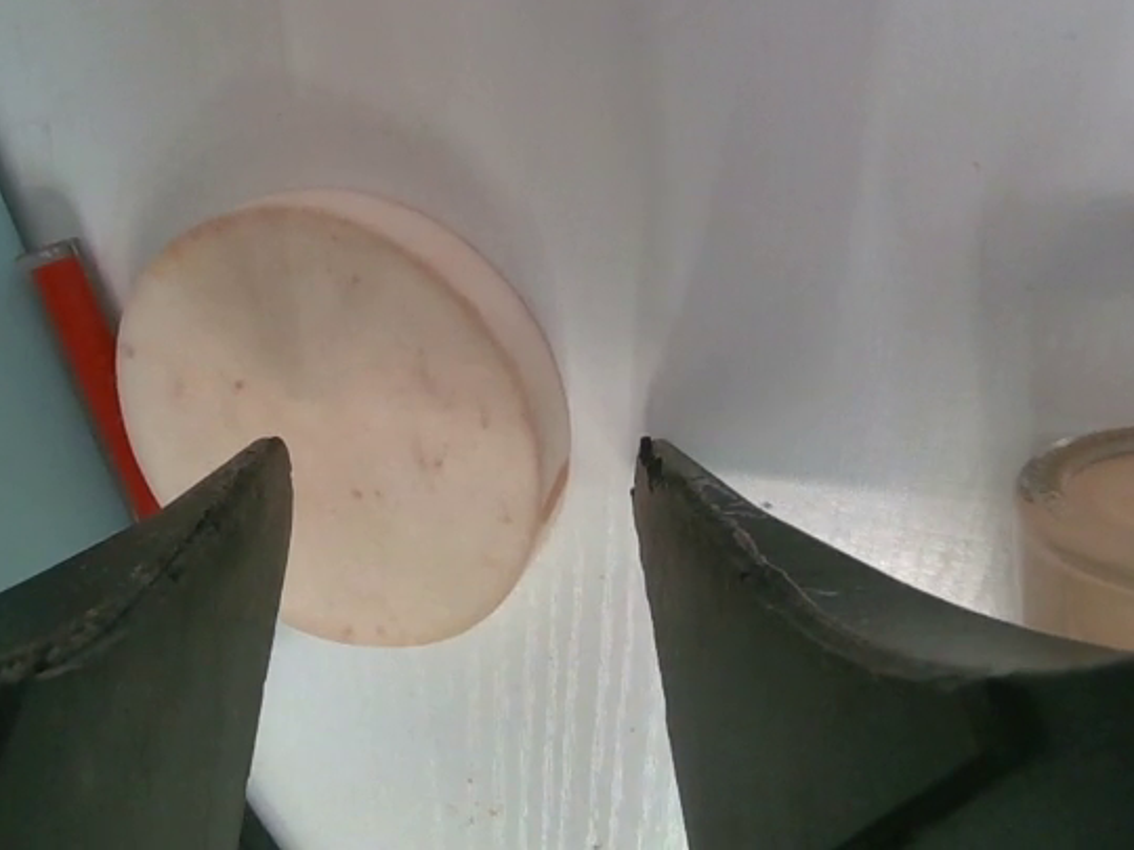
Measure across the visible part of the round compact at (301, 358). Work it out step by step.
Actual size ≈ 8.2 cm
Edges: (179, 238), (519, 572)
Size in the image = sqrt((519 - 179)^2 + (572 - 238)^2) = 477 px
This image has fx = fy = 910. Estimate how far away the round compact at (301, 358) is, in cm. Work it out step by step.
Distance = focal length * actual size / size in the image = 910 * 8.2 / 477 = 15.6 cm
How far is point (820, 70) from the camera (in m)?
0.12
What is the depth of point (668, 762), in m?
0.17
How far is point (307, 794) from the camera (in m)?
0.22
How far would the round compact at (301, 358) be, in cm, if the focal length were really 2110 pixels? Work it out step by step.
Distance = focal length * actual size / size in the image = 2110 * 8.2 / 477 = 36.3 cm
